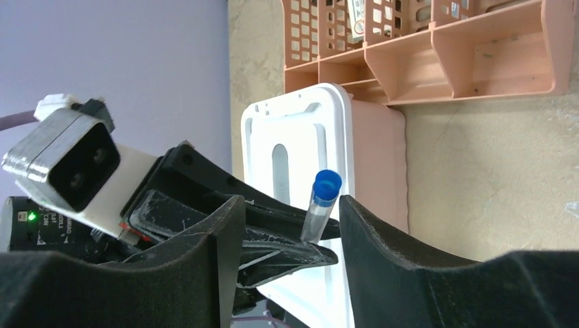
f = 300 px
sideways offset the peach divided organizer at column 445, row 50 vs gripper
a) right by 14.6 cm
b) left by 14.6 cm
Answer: a) right by 14.6 cm
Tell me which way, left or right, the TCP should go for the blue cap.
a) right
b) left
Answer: a) right
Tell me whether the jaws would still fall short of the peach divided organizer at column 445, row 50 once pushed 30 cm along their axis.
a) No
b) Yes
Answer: a) No
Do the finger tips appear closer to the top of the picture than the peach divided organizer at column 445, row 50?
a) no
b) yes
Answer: a) no
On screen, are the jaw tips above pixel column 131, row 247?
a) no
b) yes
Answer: b) yes
